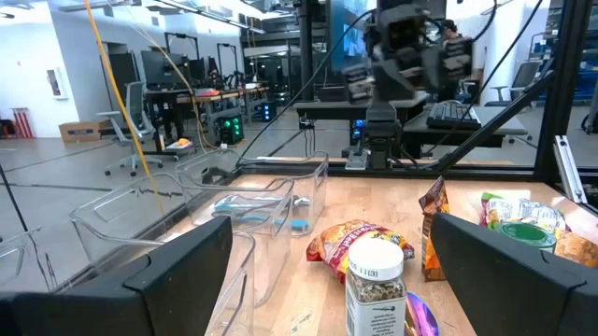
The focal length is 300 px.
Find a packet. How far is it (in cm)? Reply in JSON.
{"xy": [329, 245], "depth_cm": 40.8}
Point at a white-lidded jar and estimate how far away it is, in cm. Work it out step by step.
Location: (375, 285)
Edge pixels: (346, 286), (405, 286)
Size in the image = 405 - 346 = 59 px
True size ~ 4.8 cm
Depth = focal length * true size / size in the image = 300 * 4.8 / 59 = 24.4 cm
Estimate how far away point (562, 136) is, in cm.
63.5
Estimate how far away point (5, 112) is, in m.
5.270
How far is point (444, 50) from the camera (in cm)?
41.9
